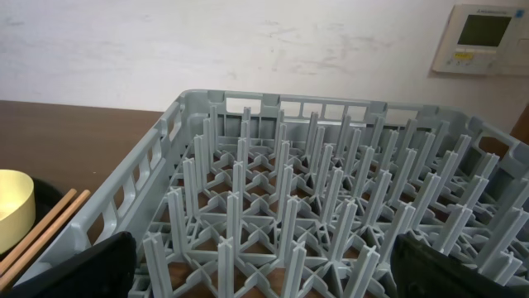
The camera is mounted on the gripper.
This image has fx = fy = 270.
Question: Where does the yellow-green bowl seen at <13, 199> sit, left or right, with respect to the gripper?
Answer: Looks like left.

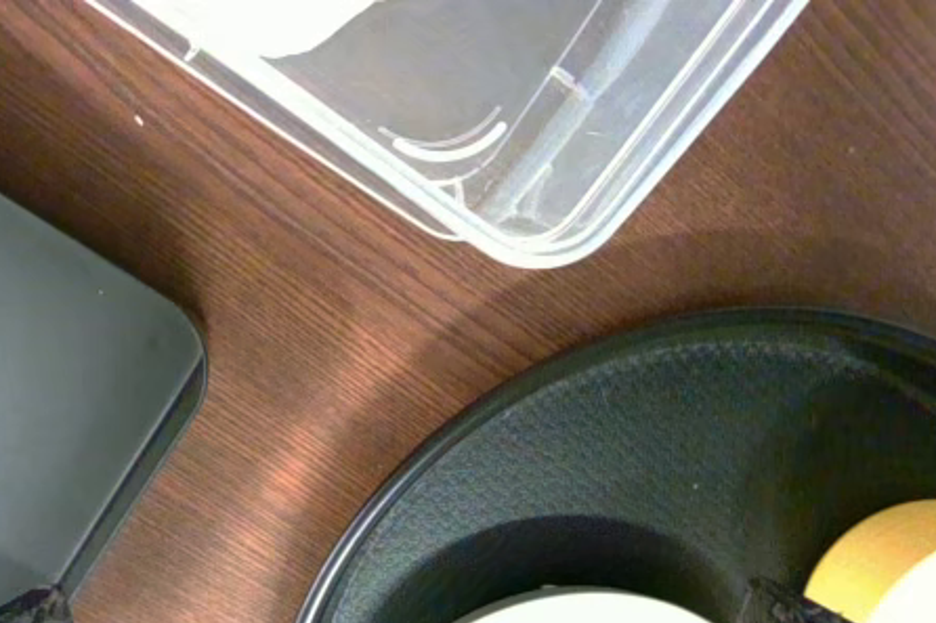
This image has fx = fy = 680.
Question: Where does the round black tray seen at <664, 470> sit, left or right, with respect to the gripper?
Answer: Looks like right.

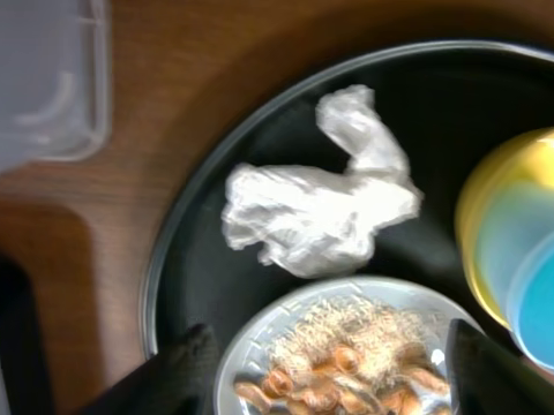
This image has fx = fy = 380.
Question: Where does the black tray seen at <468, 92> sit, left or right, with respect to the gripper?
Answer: Looks like right.

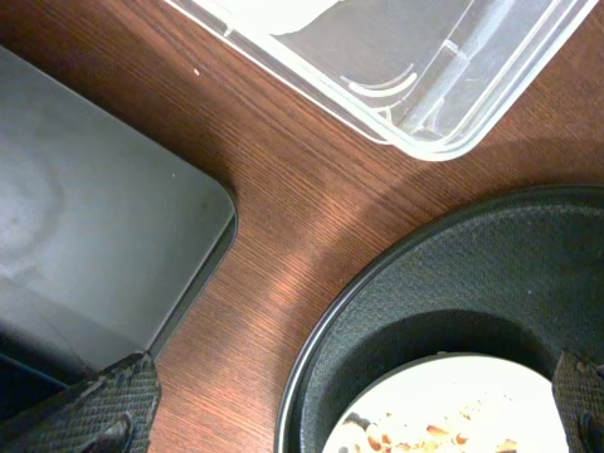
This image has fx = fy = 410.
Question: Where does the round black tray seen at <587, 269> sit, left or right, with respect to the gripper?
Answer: Looks like right.

